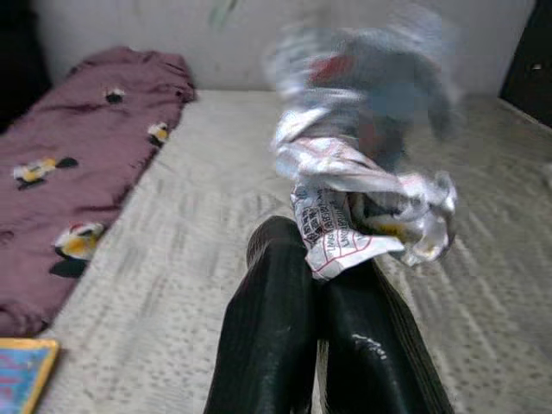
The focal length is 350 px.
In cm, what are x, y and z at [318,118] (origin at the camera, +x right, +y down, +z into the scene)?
(1.1, -2.2, 8.9)

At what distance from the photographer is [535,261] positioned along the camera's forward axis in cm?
63.9

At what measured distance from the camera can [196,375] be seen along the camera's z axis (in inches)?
17.83

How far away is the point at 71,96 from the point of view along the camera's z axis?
3.529 ft

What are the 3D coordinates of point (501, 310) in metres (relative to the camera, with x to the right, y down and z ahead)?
(0.353, 0.163, 0.547)

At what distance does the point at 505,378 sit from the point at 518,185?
569 millimetres

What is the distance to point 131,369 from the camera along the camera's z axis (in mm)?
458

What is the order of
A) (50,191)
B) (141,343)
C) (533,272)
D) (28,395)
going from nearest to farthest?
(28,395) < (141,343) < (533,272) < (50,191)

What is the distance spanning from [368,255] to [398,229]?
0.041ft

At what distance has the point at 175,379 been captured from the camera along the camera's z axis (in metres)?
0.448

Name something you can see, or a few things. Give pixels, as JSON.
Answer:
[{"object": "crumpled silver wrapper", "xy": [361, 193]}]

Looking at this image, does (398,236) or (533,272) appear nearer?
(398,236)

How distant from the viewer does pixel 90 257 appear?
0.614 metres

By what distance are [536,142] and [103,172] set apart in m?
1.205

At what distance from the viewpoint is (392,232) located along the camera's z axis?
2.87 inches

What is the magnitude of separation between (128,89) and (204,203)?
0.637 m

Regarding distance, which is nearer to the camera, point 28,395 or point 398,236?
point 398,236

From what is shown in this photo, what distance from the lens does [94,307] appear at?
0.536 metres
